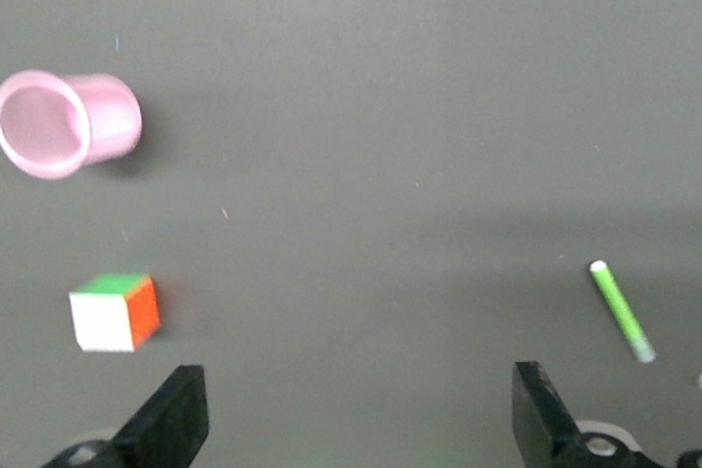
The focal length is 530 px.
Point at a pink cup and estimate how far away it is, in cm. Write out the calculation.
Position in the image: (65, 124)
Opposite edges: (67, 76), (67, 176)
Span in the image = 176 - 76 = 100 px
Actual span: about 9.1 cm
Distance = focal length * actual span / span in the image = 530 * 9.1 / 100 = 48.2 cm
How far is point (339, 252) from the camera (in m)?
0.590
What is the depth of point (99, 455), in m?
0.106
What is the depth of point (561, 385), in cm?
61.1
